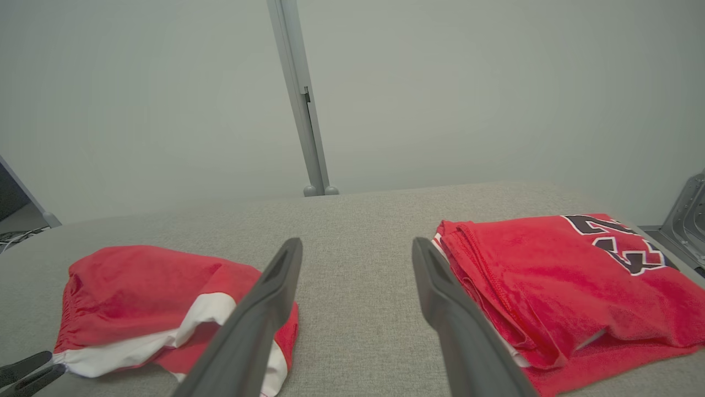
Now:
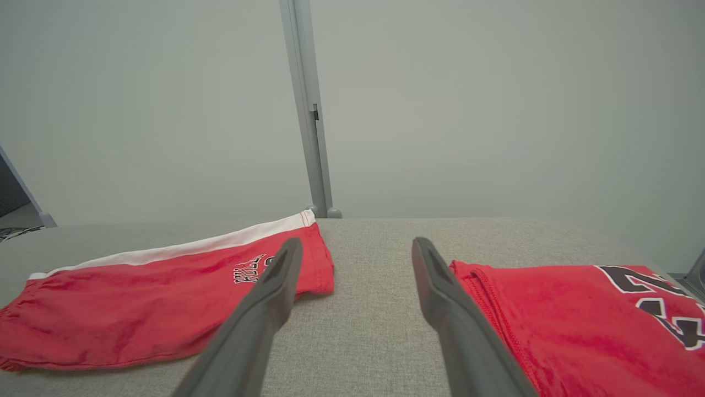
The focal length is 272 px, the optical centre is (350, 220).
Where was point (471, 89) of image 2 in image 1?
[454, 62]
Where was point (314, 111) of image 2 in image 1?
[305, 94]
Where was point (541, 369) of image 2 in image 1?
[511, 293]
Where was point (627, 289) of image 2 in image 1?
[585, 231]
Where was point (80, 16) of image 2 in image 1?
[65, 13]
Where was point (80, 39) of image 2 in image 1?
[66, 36]
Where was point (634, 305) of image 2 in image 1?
[591, 244]
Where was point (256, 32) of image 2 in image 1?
[243, 17]
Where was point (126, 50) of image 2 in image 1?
[114, 44]
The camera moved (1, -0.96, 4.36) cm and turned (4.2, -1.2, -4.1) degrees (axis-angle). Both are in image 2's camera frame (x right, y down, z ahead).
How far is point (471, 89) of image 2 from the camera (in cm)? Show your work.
Match in image 1: (454, 62)
Lens distortion: small
Without the rotation = (454, 62) rotated by (-4.2, 1.2, 4.1) degrees = (467, 94)
Shift in y = 94 - 89 = 5 px, too small to triangulate
Estimated depth ≈ 56.3 cm
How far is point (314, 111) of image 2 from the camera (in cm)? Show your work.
Match in image 1: (305, 94)
Lens distortion: small
Without the rotation = (305, 94) rotated by (-4.2, 1.2, 4.1) degrees = (320, 115)
Shift in x = 320 - 314 = 6 px, too small to triangulate
Estimated depth ≈ 63.7 cm
